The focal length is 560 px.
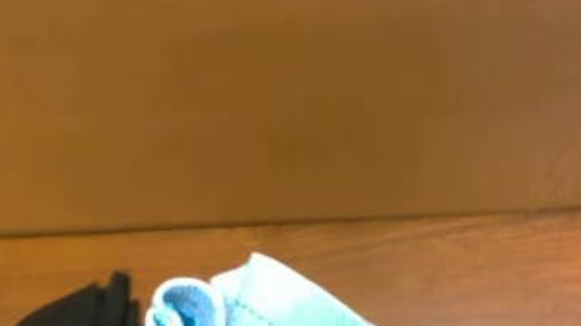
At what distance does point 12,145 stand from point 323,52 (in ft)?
0.92

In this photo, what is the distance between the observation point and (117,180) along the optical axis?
51.0 cm

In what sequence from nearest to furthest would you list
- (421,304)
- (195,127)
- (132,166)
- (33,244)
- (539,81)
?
(539,81), (195,127), (132,166), (421,304), (33,244)

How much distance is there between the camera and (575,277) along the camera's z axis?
1.733 feet

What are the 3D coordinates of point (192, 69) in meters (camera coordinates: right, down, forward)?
(-0.067, -0.063, 0.378)

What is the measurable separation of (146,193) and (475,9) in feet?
1.08

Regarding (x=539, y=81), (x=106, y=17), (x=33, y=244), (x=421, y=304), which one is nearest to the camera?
(x=106, y=17)

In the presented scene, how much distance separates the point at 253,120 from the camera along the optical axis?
1.417ft

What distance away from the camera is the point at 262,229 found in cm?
59.6

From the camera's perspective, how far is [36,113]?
16.47 inches

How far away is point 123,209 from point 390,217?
0.899ft

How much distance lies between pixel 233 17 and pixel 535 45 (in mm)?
185

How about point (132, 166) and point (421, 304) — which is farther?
point (421, 304)

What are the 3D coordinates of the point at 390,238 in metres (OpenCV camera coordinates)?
(0.097, 0.076, 0.573)

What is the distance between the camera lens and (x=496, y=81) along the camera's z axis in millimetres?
401

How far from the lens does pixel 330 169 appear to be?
0.50 meters

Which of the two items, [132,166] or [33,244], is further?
[33,244]

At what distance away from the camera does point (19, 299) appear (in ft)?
1.90

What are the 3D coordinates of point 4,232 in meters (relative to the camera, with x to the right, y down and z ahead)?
(-0.342, 0.082, 0.617)

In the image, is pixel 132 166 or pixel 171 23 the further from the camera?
pixel 132 166

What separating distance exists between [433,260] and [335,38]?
280 mm

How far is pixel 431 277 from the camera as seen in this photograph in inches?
21.36

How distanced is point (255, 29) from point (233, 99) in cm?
7.4
